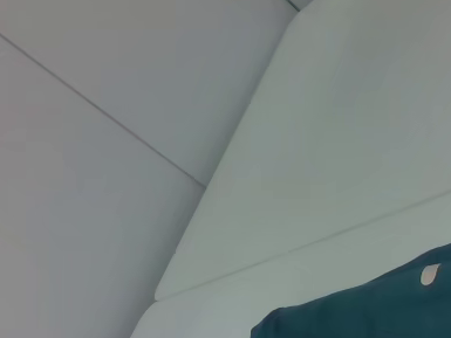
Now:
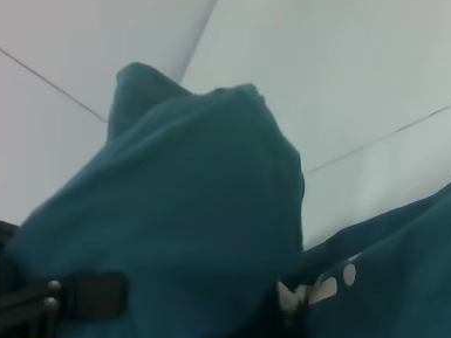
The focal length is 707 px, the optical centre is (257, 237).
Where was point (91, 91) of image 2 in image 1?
[154, 129]
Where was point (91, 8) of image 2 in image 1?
[158, 50]
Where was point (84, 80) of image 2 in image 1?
[148, 118]
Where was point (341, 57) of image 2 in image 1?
[403, 110]
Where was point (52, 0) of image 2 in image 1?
[121, 42]
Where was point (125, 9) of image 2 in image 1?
[190, 52]
